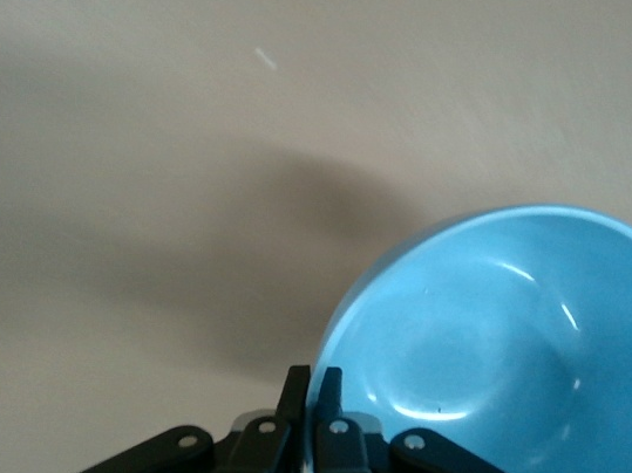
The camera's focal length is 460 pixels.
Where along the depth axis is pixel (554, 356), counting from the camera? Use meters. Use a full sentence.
In this image, the depth of pixel (554, 356) is roughly 0.187 meters.
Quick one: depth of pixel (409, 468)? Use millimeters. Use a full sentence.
Pixel (409, 468) is at a depth of 103 millimeters.
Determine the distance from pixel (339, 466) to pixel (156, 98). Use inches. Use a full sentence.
Taking depth into account, pixel (339, 466) and pixel (156, 98) are 7.2 inches apart.
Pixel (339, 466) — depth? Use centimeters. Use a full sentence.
Along the camera's viewing axis, pixel (339, 466) is 9.9 centimeters out.
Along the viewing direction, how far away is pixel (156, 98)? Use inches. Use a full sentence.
The estimated depth of pixel (156, 98) from the camera is 8.6 inches.
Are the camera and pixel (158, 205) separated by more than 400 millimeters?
no
